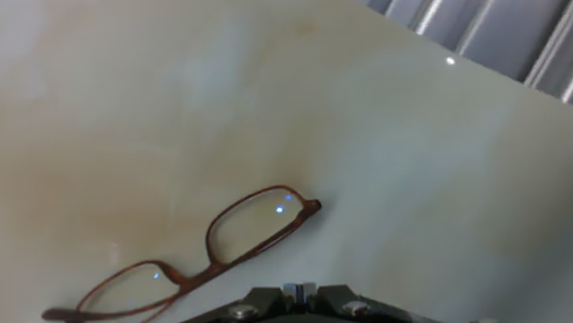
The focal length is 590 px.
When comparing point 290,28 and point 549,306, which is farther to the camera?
point 549,306

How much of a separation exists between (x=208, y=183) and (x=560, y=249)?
0.178 meters

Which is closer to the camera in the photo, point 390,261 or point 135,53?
point 135,53

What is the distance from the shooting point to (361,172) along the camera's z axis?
285 millimetres

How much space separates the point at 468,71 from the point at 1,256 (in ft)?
0.765

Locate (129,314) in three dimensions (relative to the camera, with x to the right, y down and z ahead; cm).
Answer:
(-7.4, 7.2, 29.1)

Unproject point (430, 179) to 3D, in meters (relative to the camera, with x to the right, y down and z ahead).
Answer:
(0.070, 0.009, 0.287)

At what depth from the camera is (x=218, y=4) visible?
0.267 metres

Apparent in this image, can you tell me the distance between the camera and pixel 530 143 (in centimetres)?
28.6

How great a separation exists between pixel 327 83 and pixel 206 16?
0.063m

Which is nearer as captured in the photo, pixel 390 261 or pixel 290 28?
pixel 290 28

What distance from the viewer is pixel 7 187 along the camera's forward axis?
27.7 cm

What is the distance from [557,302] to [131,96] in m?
0.234

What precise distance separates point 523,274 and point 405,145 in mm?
91

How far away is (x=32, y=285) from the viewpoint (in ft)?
0.937

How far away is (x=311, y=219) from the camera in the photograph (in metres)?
0.288

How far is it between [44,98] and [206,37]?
0.077m

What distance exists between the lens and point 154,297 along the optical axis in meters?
0.290

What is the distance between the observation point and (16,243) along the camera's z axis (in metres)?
0.282

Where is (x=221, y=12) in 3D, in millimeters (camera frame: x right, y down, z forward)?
(-29, -67, 268)

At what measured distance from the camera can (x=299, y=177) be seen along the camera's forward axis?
28.4 cm
